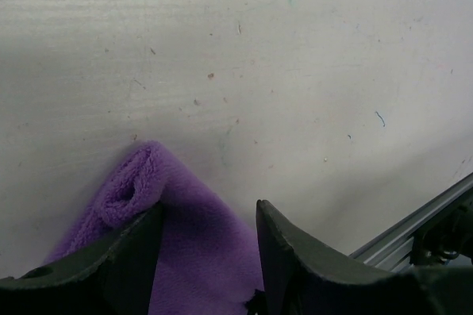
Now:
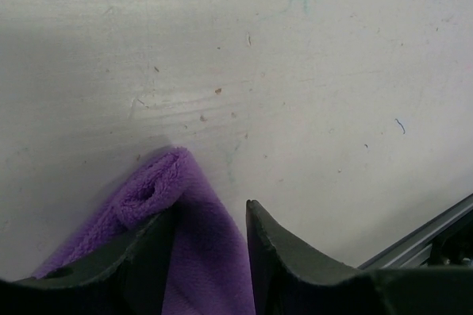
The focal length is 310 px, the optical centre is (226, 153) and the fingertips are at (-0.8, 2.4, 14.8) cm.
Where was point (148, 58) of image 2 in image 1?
[145, 40]
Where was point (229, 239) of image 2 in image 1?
[226, 223]
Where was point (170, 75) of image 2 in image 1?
[165, 58]
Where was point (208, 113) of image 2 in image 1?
[201, 96]
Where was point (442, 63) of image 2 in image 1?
[416, 60]
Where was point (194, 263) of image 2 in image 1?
[190, 251]
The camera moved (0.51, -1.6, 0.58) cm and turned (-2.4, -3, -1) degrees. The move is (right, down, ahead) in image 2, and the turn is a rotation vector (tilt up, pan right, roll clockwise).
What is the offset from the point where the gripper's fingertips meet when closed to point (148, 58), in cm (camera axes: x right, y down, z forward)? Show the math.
Match in image 1: (145, 40)
Lens distortion: small
With the camera's turn undone = (145, 40) rotated by (2.4, 3, 1) degrees = (163, 25)
Shift in y = 25 - 58 = -33 px
Pixels from centre = 25 - 153 = -128 px
Depth = (focal length · move down - pixels from centre · move ahead) / shift = (310 · (-1.6) - (-128) · 0.58) / (-33) = (-496 - (-74.24)) / (-33) = -421.76 / (-33) = 12.8 cm
Right of the camera = (x - centre x) · depth / focal length = (148 - 226) · 12.8 / 310 = -3.2 cm
Down from the camera = (y - centre y) · depth / focal length = (58 - 153) · 12.8 / 310 = -3.9 cm
From the fingertips = (right, down, depth) - fingertips = (-3.2, -3.9, 12.8) - (-0.8, 2.4, 14.8) = (-2.4, -6.3, -2.0) cm
Would closing now pinch that exact spot? no
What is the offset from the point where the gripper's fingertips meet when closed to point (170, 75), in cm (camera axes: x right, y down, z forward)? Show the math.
Match in image 1: (165, 58)
Lens distortion: small
With the camera's turn undone = (165, 58) rotated by (2.4, 3, 1) degrees = (183, 44)
Shift in y = 44 - 75 = -31 px
Pixels from centre = 44 - 153 = -109 px
Depth = (focal length · move down - pixels from centre · move ahead) / shift = (310 · (-1.6) - (-109) · 0.58) / (-31) = (-496 - (-63.22)) / (-31) = -432.78 / (-31) = 14.0 cm
Right of the camera = (x - centre x) · depth / focal length = (170 - 226) · 14.0 / 310 = -2.5 cm
Down from the camera = (y - centre y) · depth / focal length = (75 - 153) · 14.0 / 310 = -3.5 cm
From the fingertips = (right, down, depth) - fingertips = (-2.5, -3.5, 14.0) - (-0.8, 2.4, 14.8) = (-1.7, -5.9, -0.8) cm
Would closing now pinch that exact spot? no
